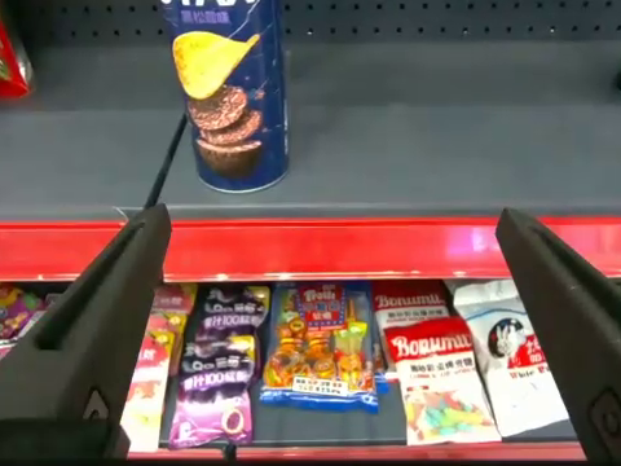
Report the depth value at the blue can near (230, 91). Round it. The blue can near (230, 91) sits about 23 cm away.
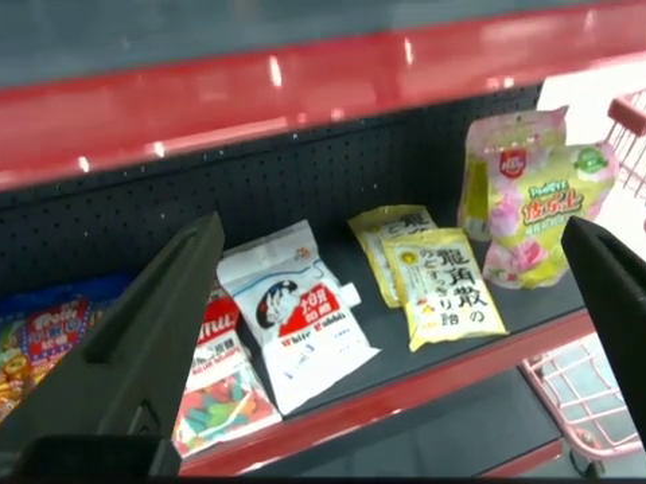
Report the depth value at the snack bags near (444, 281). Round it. The snack bags near (444, 281) sits about 60 cm away.
